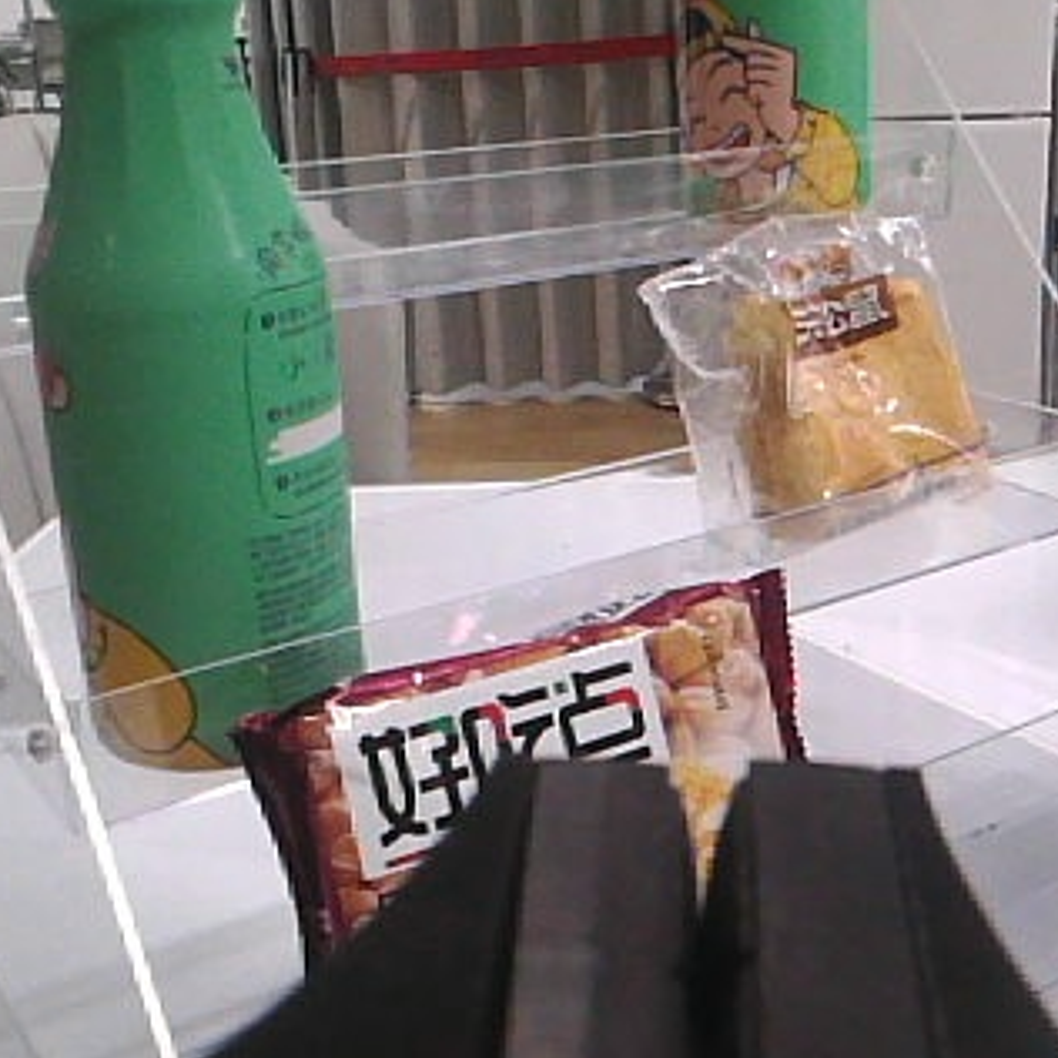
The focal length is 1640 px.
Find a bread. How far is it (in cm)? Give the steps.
Pixel: (838, 380)
Edges: (680, 401), (945, 317)
Size in the image = √((945 − 680)² + (401 − 317)²) = 278 px
Actual size ≈ 9.2 cm
Distance = focal length × actual size ÷ size in the image = 1640 × 9.2 ÷ 278 = 54.3 cm
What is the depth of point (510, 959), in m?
0.089
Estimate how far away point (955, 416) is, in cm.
52.5
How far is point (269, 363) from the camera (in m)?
0.362
